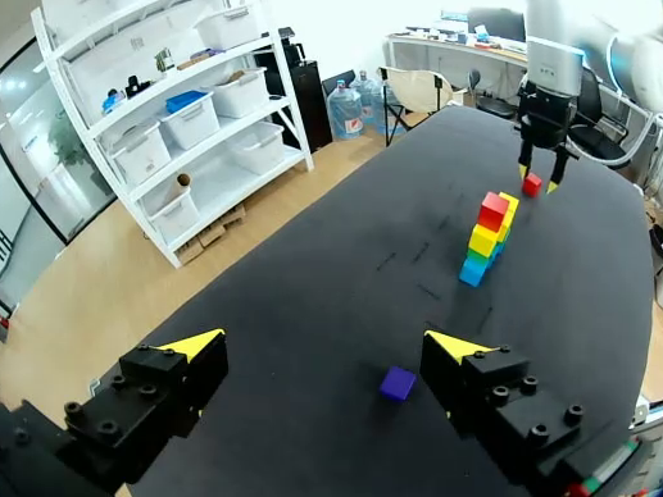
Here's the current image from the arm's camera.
Check whether the distance from the camera to the spot at (141, 37) exceeds 2000 millimeters.
Answer:
Nope.
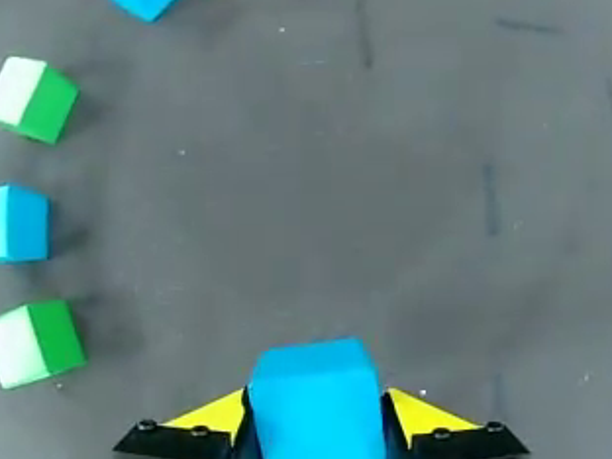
Check whether the distance from the camera to the blue cube at (316, 410) exceeds 70 millimeters.
Answer:
Yep.
